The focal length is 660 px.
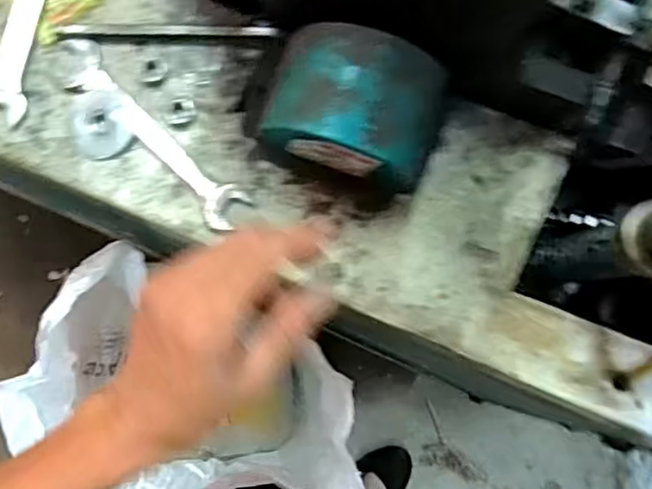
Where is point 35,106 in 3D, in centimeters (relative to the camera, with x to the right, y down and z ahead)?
(-21.1, -10.0, 44.6)

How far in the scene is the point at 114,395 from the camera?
31.5 cm

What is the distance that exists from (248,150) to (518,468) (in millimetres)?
1159

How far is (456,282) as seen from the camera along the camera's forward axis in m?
0.462

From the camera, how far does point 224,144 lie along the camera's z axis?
461 mm

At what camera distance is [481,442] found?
1399mm

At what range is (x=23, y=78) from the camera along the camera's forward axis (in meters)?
0.444

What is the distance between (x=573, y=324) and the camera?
1.543 feet

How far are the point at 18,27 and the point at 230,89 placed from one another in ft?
0.527

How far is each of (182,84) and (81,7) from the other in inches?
3.81

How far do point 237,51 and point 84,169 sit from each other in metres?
0.137

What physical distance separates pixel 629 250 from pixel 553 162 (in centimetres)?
11.2

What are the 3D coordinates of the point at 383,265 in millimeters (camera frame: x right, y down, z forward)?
(34, 15, 459)

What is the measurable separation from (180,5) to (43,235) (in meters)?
1.026

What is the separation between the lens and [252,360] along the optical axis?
12.18 inches

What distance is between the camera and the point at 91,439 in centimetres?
31.0

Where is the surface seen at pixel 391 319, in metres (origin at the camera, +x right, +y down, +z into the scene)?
(0.038, 0.051, 0.451)

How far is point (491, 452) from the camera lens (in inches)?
55.10
